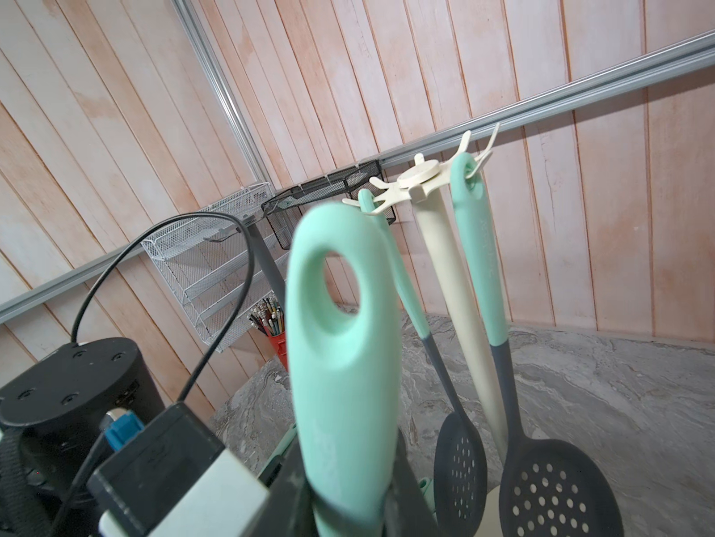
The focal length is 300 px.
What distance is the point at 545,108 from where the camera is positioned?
17.32 inches

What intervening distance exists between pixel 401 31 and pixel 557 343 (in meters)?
0.594

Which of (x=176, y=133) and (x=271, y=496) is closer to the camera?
(x=271, y=496)

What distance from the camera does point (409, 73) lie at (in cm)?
56.7

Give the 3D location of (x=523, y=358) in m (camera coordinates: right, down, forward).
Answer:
(0.300, 0.152, 0.556)

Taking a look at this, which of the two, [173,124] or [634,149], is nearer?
[634,149]

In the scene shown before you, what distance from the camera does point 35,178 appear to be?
588 mm

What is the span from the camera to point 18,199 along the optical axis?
57.2cm

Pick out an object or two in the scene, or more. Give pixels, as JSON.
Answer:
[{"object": "skimmer", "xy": [340, 372]}]

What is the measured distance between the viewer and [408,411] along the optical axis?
561mm

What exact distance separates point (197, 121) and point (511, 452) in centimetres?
94.7

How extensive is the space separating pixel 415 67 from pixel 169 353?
2.724 ft

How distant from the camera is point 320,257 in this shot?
63 millimetres

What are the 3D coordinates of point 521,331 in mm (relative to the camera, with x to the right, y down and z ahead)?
(328, 118, 611)

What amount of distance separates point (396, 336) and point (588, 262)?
59.8 centimetres

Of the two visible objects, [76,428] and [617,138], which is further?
[617,138]

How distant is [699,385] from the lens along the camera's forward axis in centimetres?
41.4

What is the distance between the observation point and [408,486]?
67 millimetres
